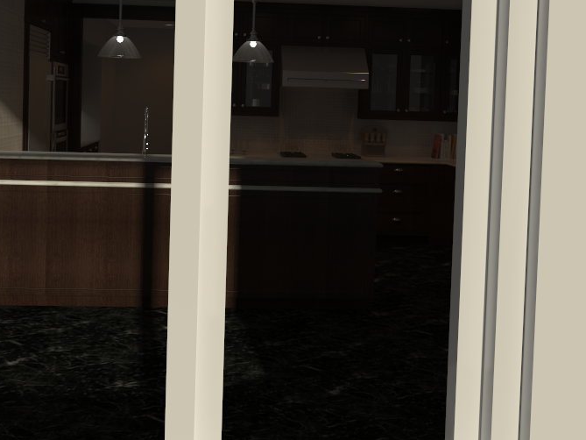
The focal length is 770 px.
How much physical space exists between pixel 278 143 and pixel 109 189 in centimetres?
362

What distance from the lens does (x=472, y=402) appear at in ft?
6.21

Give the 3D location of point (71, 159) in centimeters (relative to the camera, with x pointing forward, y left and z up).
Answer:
(538, 156, 43)

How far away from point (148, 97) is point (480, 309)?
1076 cm

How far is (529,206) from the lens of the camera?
1.77 meters

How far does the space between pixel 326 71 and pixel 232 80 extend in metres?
1.04

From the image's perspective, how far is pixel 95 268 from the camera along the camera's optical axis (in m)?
5.54

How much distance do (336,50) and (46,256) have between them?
4225mm

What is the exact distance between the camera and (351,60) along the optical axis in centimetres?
831

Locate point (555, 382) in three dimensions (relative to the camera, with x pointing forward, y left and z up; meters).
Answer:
(1.79, -0.58, -0.36)

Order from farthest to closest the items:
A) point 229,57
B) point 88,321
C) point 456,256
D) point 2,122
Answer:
1. point 2,122
2. point 88,321
3. point 456,256
4. point 229,57

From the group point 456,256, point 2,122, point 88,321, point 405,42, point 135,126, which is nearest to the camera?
point 456,256

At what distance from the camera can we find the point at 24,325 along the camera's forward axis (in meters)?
5.14

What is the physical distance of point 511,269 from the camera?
179 centimetres

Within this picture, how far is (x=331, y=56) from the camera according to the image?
832cm

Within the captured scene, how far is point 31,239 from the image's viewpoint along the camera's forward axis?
547 cm

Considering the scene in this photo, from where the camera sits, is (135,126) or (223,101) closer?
(223,101)

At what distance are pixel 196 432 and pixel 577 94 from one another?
1.14m

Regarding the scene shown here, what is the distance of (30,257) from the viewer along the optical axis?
548cm

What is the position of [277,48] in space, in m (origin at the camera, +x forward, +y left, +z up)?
(8.37, 0.17, 1.88)

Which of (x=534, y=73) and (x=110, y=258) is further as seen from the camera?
(x=110, y=258)

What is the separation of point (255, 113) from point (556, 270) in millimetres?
6895

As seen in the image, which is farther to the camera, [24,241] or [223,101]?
[24,241]
